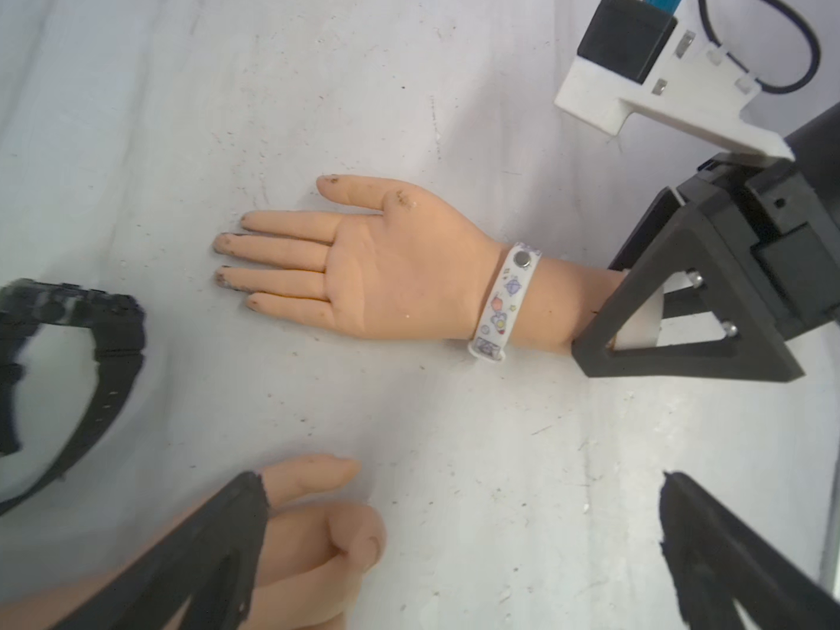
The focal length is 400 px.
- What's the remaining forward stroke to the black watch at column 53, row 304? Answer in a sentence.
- The approach-axis offset between the TCP and the black watch at column 53, row 304 is 104 mm.
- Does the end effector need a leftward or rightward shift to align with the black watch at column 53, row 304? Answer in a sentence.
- From the hand's current position, the black watch at column 53, row 304 is to the left.
